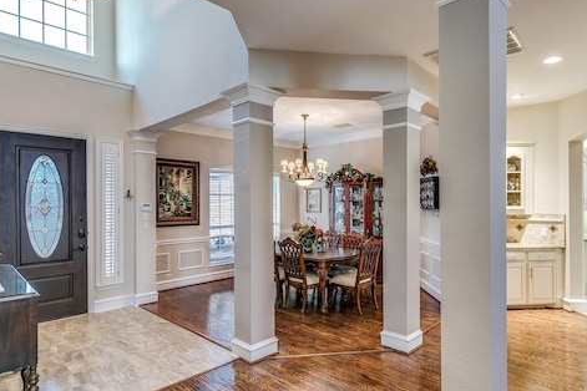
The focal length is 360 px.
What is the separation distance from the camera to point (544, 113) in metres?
4.53

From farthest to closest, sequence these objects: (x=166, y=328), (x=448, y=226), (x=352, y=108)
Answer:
(x=352, y=108) > (x=166, y=328) > (x=448, y=226)

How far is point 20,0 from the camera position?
4811 mm

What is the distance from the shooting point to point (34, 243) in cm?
455

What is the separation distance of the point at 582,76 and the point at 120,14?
5863mm

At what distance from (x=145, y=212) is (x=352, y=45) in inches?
148

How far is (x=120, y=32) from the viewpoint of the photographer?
5332mm

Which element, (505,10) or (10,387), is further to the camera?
(10,387)

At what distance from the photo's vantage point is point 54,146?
4.69 metres

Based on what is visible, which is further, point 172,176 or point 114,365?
point 172,176

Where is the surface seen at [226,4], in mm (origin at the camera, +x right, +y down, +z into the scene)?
(-451, -1320, 2571)

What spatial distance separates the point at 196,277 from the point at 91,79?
3362 millimetres

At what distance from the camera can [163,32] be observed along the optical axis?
15.0 feet

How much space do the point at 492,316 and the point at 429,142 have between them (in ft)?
13.9

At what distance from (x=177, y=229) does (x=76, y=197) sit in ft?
5.54

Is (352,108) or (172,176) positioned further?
(172,176)

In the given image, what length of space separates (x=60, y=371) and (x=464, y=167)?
3.56m

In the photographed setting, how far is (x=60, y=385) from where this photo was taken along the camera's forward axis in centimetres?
299

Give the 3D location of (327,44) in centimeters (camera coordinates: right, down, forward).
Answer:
(29, -127, 304)

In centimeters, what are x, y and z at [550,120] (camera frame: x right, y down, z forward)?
(341, -100, 449)

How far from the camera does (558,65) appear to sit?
3276 mm

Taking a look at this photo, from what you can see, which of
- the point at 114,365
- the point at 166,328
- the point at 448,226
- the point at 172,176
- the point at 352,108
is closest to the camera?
the point at 448,226

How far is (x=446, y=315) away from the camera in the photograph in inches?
66.9
